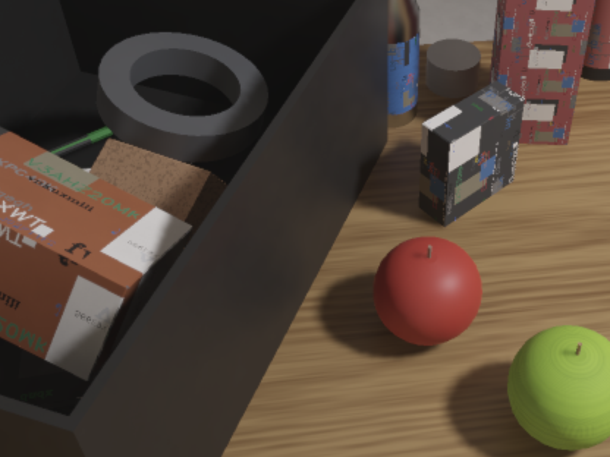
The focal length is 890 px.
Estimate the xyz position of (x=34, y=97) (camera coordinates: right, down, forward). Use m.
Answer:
(-0.227, -0.112, 0.795)

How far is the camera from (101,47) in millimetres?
811

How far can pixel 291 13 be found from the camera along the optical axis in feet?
2.289

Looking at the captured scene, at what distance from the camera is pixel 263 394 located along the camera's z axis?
596 mm

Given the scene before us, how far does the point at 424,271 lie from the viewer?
57.0 cm

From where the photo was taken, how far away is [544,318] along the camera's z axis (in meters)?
0.619

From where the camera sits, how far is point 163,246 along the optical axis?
20.04 inches

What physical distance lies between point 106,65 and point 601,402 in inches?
15.62

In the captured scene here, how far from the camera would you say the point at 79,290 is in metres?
0.470

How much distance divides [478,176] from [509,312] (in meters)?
0.113

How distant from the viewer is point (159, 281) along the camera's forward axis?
529 millimetres

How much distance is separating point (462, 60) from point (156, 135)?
0.310 m

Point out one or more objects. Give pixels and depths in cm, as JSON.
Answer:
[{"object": "cylinder", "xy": [452, 68], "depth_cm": 77.6}]

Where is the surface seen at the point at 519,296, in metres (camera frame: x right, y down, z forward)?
(0.156, 0.050, 0.634)
